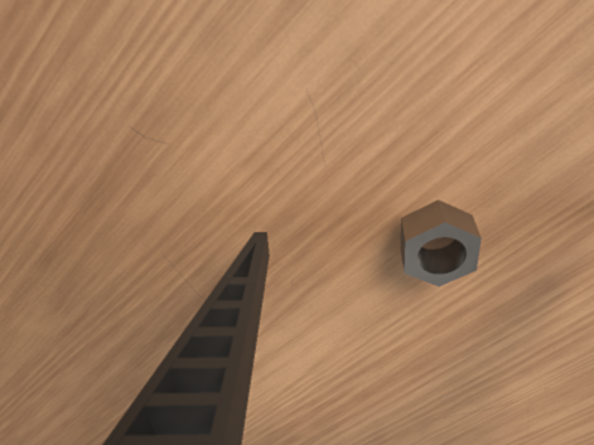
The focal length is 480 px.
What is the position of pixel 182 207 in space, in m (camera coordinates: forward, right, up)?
(0.132, -0.030, 0.004)

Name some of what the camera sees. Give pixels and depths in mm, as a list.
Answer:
- nut (444, 257): 131 mm

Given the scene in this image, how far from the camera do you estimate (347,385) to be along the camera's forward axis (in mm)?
175

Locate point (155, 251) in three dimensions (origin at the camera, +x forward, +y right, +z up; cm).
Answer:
(14.2, -4.0, -0.8)

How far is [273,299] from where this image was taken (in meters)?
0.15

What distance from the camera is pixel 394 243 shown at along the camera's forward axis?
134mm

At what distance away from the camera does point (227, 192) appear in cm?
12.7

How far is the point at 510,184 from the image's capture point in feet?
0.39

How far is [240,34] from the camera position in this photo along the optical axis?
102 millimetres

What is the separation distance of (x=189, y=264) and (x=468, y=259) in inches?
3.09

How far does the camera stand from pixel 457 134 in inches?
4.41

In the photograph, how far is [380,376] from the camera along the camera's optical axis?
0.17 metres
